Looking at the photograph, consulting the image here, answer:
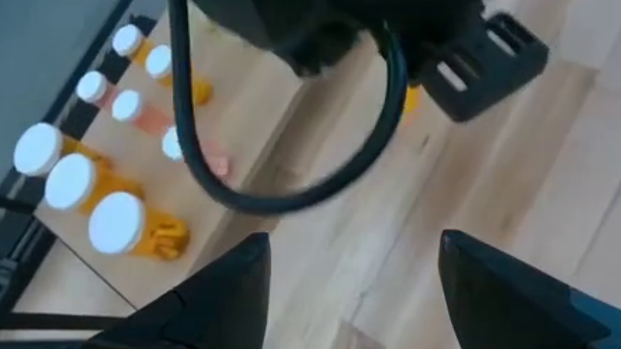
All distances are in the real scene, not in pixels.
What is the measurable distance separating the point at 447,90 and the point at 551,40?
0.21 metres

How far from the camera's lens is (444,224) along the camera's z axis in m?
0.35

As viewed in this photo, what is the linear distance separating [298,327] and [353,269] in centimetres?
6.5

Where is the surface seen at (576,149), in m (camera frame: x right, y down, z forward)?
(0.198, -0.018, 0.337)

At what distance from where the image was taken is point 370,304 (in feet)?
1.17

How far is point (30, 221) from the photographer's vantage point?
1.601 ft

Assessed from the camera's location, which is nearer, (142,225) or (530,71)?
(530,71)

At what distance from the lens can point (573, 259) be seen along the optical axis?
12.40 inches

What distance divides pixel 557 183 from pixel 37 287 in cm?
51.0

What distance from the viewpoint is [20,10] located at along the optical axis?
2.15 m

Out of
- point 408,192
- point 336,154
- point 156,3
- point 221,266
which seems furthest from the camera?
point 156,3

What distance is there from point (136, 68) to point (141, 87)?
0.084 ft

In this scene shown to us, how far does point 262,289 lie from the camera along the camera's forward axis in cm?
9.2

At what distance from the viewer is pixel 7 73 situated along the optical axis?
2.03 meters

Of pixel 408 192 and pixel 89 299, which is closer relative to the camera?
pixel 408 192

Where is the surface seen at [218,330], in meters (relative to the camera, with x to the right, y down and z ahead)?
(-0.013, 0.023, 0.066)

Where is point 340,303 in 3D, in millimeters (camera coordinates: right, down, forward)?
(24, 103, 364)

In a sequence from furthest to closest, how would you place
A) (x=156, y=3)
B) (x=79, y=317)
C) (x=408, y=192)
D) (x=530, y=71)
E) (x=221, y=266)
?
(x=156, y=3)
(x=408, y=192)
(x=79, y=317)
(x=530, y=71)
(x=221, y=266)

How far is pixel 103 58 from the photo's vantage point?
1829mm

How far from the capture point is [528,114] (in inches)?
14.07

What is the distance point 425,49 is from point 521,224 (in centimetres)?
17.5

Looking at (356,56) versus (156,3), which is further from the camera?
(156,3)

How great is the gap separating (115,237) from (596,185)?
345 mm
